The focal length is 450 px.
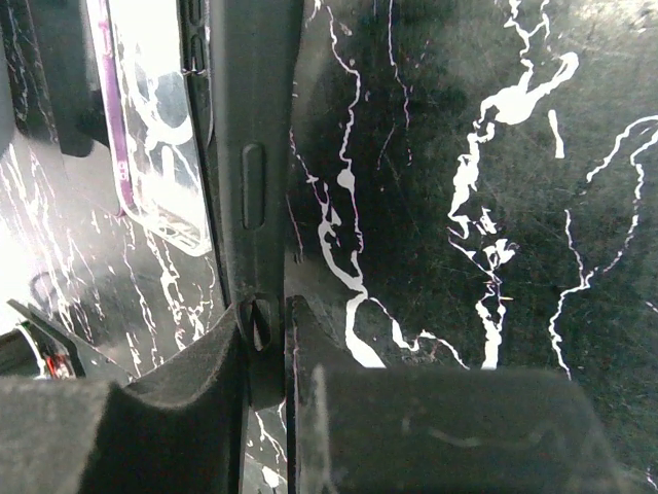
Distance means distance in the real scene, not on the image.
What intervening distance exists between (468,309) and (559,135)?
0.183 feet

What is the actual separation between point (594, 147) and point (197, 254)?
0.568 ft

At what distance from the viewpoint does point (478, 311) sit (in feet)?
0.451

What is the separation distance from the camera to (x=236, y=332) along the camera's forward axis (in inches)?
4.17

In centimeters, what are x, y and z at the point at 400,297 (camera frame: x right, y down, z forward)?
(2.4, 1.7, 15.4)

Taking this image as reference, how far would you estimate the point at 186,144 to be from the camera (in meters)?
0.195

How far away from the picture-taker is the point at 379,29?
0.125m

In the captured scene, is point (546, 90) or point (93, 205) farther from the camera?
point (93, 205)

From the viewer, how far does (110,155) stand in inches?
9.37

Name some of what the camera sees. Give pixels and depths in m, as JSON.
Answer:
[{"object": "phone", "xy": [252, 154], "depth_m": 0.078}]

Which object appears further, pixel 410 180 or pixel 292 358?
pixel 410 180

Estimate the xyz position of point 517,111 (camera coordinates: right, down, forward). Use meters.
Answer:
(0.046, -0.033, 0.113)

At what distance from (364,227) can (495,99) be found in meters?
0.057

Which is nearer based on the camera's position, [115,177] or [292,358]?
[292,358]

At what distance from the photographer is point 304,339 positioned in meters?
0.101

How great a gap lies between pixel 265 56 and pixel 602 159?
81 millimetres

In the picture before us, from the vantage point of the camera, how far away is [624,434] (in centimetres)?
12.4

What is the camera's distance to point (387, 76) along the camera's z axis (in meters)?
0.129
